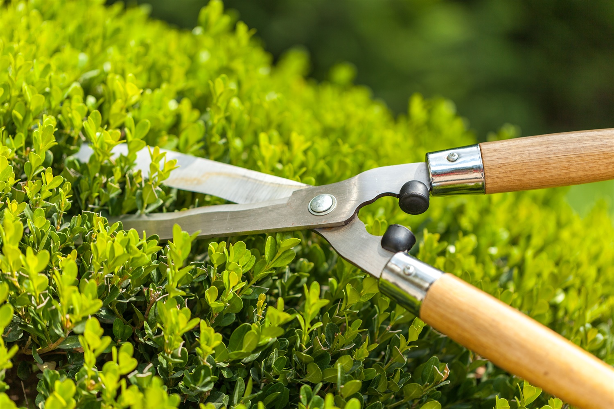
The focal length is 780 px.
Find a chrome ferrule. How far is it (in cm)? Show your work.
Position in the image: (407, 281)
Edges: (386, 264), (425, 295)
Size in pixels = √((425 - 386)² + (295 - 264)²) = 50 px
True size ≈ 3.6 cm
Distance from the camera = focal length × true size / size in pixels = 780 × 3.6 / 50 = 56.2 cm
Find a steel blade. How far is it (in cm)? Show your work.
Position in the image: (285, 206)
Edges: (125, 226), (427, 180)
Size in pixels = √((427 - 125)² + (226 - 180)²) = 305 px
True size ≈ 24.8 cm
Distance from the camera = focal length × true size / size in pixels = 780 × 24.8 / 305 = 63.4 cm
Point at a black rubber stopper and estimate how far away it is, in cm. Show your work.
Position in the image: (398, 238)
Edges: (382, 238), (415, 239)
Size in pixels = √((415 - 382)² + (239 - 238)²) = 33 px
True size ≈ 2.5 cm
Distance from the camera = focal length × true size / size in pixels = 780 × 2.5 / 33 = 59.1 cm
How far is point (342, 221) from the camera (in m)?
0.61
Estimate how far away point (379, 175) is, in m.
0.64
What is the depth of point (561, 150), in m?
0.62
